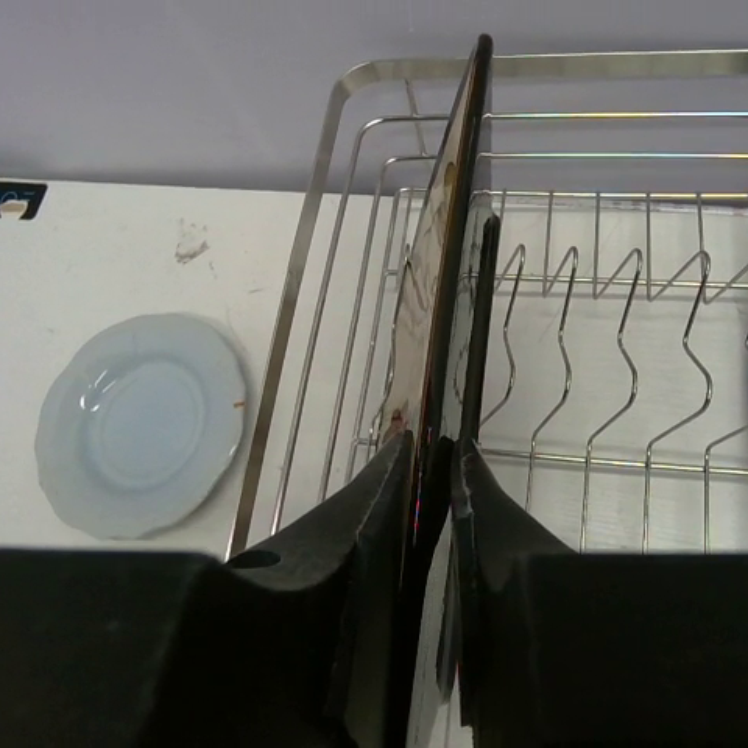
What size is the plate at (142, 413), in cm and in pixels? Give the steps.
True size ≈ 15.4 cm
Edge pixels: (70, 523), (209, 326)
Size in pixels = √((209 - 70)² + (523 - 326)²) = 241 px
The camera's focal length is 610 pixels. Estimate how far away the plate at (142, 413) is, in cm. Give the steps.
Depth = focal length · true size / size in pixels = 610 · 15.4 / 241 = 39.0 cm
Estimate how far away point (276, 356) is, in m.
0.290
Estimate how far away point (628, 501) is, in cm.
34.1
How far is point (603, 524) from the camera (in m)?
0.340
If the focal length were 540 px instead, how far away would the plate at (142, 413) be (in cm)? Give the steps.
Depth = focal length · true size / size in pixels = 540 · 15.4 / 241 = 34.5 cm
